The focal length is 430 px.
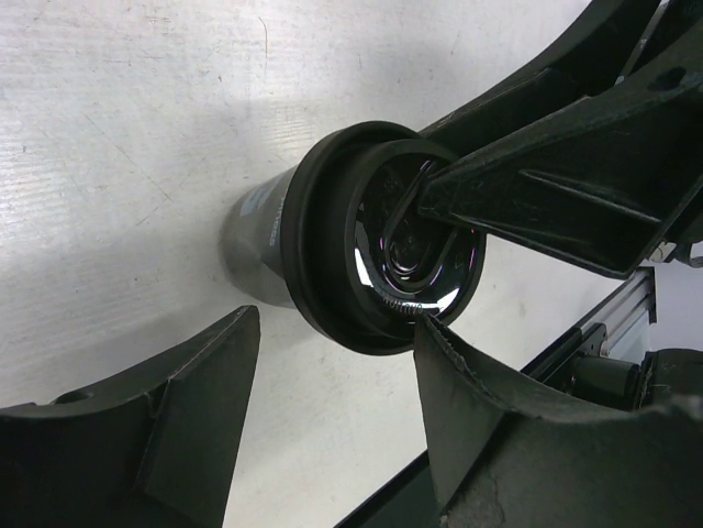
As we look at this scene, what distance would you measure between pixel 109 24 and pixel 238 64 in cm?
6.0

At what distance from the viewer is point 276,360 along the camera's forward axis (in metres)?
0.239

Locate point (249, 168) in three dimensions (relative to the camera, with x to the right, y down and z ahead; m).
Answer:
(-0.052, -0.052, 0.225)

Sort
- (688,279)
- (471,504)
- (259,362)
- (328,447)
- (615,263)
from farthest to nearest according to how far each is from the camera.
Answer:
1. (688,279)
2. (328,447)
3. (259,362)
4. (615,263)
5. (471,504)

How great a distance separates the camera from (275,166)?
0.235m

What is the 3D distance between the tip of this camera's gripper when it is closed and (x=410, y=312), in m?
0.027

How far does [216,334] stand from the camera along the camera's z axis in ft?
0.375

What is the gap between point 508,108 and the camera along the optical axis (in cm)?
17.1

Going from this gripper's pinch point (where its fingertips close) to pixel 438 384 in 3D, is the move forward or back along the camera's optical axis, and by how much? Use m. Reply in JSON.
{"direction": "back", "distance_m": 0.044}

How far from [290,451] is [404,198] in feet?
0.560

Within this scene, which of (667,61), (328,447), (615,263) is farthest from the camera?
(328,447)

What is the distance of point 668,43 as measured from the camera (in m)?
0.155

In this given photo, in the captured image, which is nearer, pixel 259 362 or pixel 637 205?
pixel 637 205

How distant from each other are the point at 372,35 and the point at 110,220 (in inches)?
7.87

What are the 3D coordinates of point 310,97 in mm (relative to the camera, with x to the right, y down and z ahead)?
(-22, -99, 249)

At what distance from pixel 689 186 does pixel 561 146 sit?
0.040 metres

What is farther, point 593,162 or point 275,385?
point 275,385

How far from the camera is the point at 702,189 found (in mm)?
139

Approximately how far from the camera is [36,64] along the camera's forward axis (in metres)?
0.165

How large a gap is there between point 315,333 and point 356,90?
0.502 feet

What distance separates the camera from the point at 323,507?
265 millimetres

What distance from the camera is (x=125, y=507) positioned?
0.069 metres

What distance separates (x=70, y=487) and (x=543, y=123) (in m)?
0.151

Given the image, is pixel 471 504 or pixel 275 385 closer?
pixel 471 504

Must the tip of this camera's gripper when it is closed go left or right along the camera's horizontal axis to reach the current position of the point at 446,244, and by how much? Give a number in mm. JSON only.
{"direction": "right", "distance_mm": 41}

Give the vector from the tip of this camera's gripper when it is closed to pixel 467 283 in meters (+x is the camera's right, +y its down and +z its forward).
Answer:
(0.052, -0.011, 0.022)

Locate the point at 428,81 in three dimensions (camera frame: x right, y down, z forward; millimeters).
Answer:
(59, -137, 316)
